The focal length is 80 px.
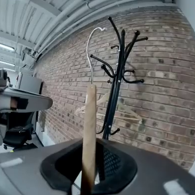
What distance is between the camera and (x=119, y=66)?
39.1 cm

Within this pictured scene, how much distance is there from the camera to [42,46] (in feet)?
5.33

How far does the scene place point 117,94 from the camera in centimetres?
38.5

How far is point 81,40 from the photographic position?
1009 mm

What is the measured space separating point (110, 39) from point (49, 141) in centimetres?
178.9

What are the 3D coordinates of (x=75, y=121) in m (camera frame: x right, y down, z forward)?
(-0.249, 0.279, 0.808)

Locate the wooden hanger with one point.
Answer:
(90, 118)

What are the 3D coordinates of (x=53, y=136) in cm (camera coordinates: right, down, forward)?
(-74.3, 65.3, 104.5)

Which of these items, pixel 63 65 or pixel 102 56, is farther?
pixel 63 65

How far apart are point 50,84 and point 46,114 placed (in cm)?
59.4

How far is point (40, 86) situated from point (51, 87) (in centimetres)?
66.5

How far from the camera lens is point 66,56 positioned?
115.8 centimetres

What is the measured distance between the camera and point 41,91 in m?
1.61

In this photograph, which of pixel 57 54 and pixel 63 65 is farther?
pixel 57 54

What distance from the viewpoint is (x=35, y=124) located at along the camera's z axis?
1513 mm

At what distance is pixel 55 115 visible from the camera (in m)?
1.06

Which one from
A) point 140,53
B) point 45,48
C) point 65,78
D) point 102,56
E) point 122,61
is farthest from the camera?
point 45,48

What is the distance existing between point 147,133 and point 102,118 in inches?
14.64
